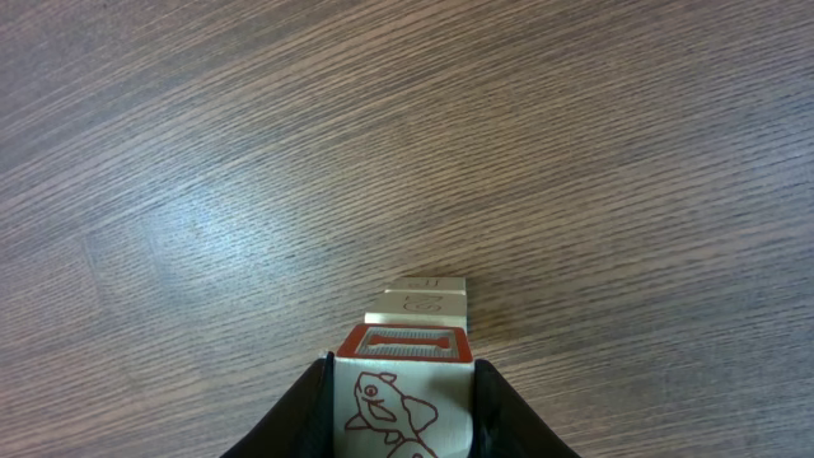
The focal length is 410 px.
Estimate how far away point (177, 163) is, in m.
0.197
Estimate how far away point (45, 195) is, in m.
0.209
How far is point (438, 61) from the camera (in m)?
0.176
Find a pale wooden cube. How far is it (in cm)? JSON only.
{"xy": [402, 364], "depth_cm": 8.6}
